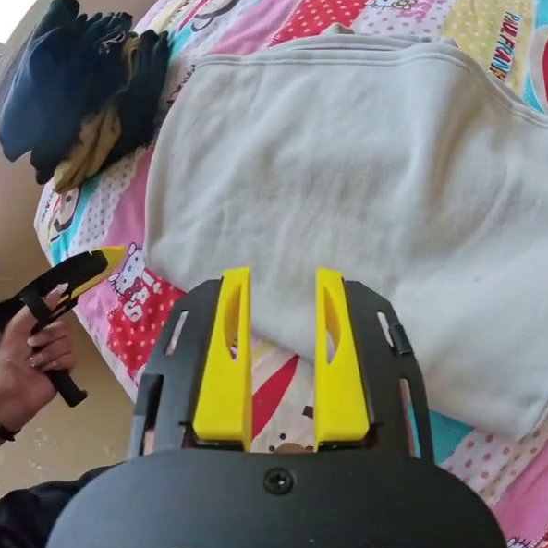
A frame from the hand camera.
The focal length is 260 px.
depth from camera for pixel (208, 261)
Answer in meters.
around 0.25 m
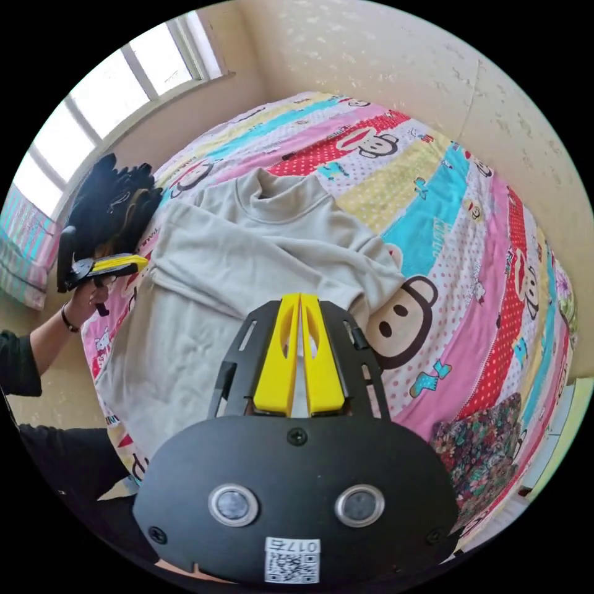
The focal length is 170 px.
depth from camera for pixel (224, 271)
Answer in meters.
around 0.26 m
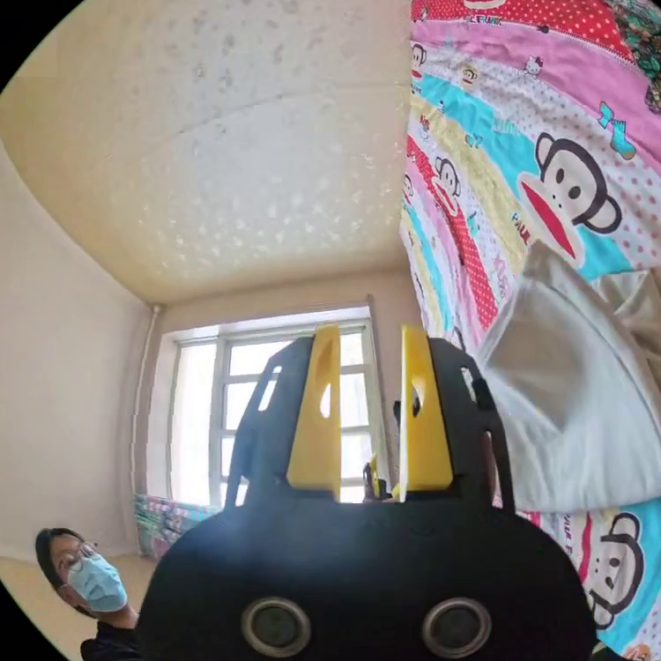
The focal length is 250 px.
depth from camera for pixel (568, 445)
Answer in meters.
around 0.24 m
